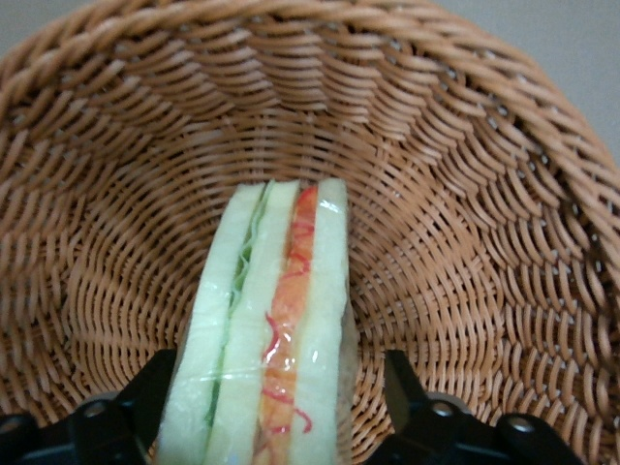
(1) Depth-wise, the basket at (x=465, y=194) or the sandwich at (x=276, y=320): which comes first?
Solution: The sandwich.
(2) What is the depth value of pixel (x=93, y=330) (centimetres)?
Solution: 18.6 centimetres.
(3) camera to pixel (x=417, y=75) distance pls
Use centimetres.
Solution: 12.6 centimetres.
